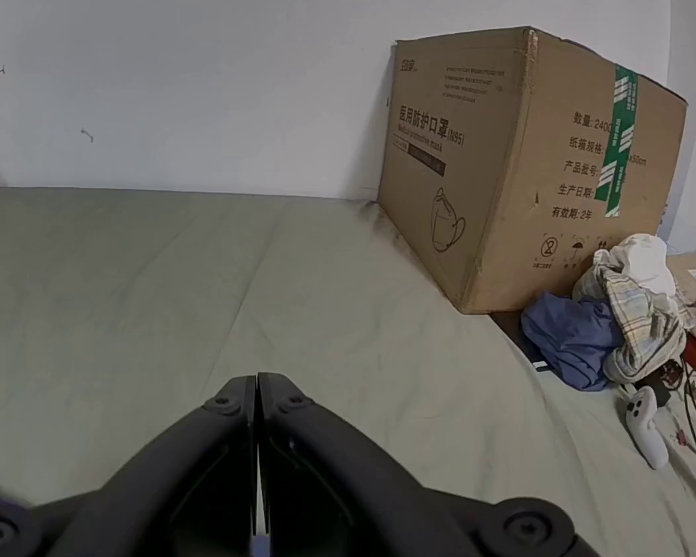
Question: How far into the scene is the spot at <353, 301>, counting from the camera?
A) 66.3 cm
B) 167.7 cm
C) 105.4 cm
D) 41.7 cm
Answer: A

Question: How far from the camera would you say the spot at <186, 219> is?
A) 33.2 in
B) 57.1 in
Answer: A

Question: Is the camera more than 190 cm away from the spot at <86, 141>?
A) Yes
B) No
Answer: B

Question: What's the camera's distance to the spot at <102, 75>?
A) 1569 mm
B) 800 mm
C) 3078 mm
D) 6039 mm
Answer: B

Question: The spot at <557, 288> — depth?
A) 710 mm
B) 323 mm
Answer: A

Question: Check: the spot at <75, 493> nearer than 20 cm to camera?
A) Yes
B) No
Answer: B

